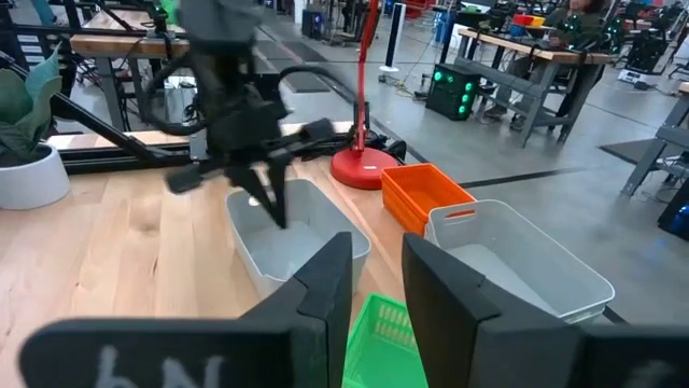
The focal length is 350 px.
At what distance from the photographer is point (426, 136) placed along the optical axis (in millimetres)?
3365

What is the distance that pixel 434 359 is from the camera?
7.8cm

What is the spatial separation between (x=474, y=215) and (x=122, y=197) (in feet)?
1.922

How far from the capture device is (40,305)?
0.403 meters

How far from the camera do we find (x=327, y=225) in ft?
1.763

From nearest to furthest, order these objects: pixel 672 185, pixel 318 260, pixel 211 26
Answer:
pixel 318 260, pixel 211 26, pixel 672 185

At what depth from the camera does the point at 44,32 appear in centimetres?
148.6

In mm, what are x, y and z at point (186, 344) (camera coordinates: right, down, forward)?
(-15, 15, 34)

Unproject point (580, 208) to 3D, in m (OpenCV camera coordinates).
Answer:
(1.712, 0.108, 2.474)

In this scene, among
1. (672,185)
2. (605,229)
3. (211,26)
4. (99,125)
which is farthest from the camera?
(672,185)

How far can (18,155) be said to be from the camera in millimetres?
529

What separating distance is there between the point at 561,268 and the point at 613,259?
2.051 m

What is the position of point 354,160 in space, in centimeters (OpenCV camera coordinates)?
(2.6, -7.3, 75.8)

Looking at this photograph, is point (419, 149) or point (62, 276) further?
point (419, 149)

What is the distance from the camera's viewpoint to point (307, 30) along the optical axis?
6187 mm

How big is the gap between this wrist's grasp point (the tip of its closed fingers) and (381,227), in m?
0.507

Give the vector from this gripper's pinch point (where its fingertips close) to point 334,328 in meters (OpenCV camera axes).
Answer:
(-0.012, 0.008, -0.040)

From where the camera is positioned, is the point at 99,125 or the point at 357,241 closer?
the point at 357,241

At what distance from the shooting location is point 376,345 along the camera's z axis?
405 millimetres

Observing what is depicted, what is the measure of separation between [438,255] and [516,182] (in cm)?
295.2

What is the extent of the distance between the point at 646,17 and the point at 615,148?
2.240m

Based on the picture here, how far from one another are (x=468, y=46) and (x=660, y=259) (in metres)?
3.055

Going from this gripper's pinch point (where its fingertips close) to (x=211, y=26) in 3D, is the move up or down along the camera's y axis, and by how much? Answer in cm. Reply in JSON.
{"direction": "up", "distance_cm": 16.2}

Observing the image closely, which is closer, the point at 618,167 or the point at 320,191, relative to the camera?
the point at 320,191

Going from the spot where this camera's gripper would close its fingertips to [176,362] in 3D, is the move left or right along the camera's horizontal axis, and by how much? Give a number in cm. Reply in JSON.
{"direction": "left", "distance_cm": 2.7}

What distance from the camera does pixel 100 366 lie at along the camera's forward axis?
0.035 m

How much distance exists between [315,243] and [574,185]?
2.959 m
